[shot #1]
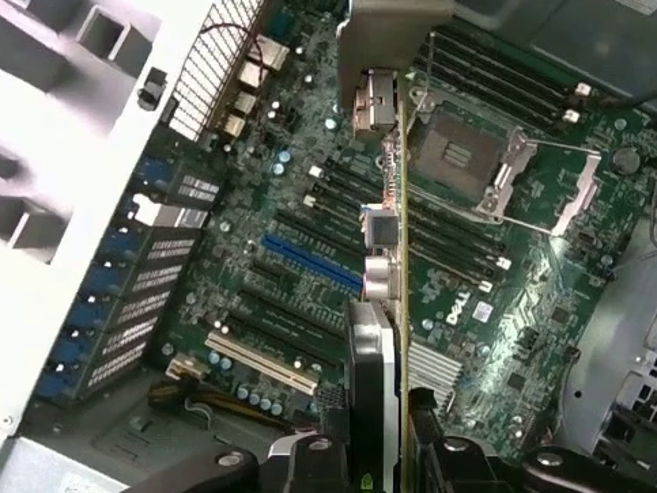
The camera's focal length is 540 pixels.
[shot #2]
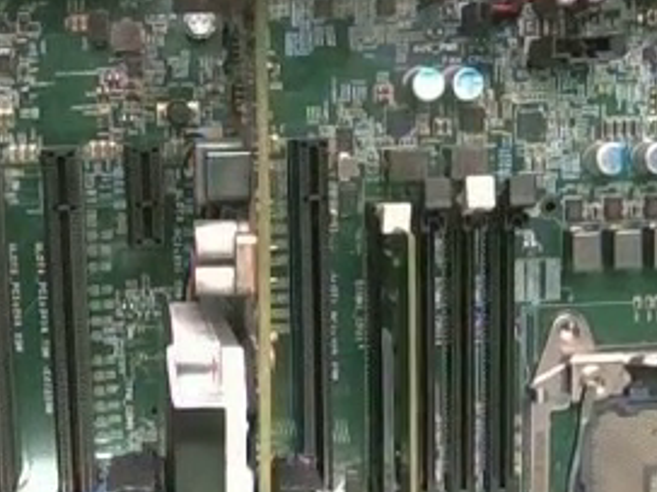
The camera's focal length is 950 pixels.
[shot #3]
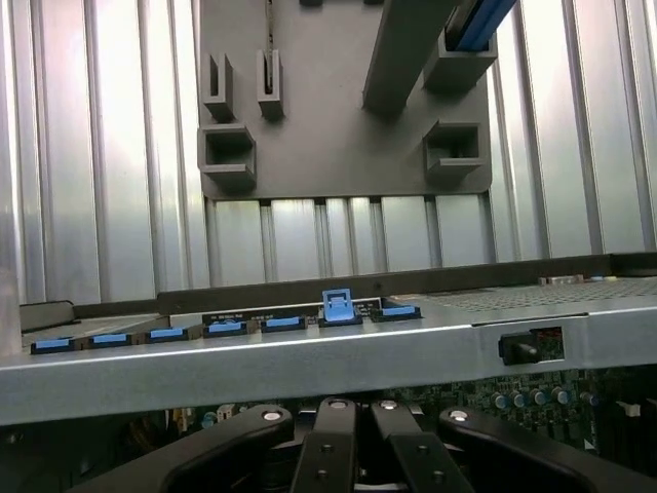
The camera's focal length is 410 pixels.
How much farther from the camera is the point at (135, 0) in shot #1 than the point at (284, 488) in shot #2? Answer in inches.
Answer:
10.7 inches
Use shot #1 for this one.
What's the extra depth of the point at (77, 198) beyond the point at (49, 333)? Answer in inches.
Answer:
around 6.5 inches
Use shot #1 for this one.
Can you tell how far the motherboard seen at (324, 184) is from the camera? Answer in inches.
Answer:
around 15.2 inches
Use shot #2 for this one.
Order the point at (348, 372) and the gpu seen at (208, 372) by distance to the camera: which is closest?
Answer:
the gpu seen at (208, 372)
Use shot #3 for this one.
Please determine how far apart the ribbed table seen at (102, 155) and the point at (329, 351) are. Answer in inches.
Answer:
around 10.2 inches
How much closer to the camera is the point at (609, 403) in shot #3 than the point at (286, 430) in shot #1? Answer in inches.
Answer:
5.0 inches
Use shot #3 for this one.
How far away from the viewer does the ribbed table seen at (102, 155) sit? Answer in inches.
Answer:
around 11.5 inches
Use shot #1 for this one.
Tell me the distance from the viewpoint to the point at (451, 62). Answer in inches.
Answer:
around 15.1 inches
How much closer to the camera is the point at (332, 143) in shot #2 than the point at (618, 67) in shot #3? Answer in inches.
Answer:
2.3 inches
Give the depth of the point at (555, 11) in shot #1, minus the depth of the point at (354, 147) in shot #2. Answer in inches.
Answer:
3.2 inches
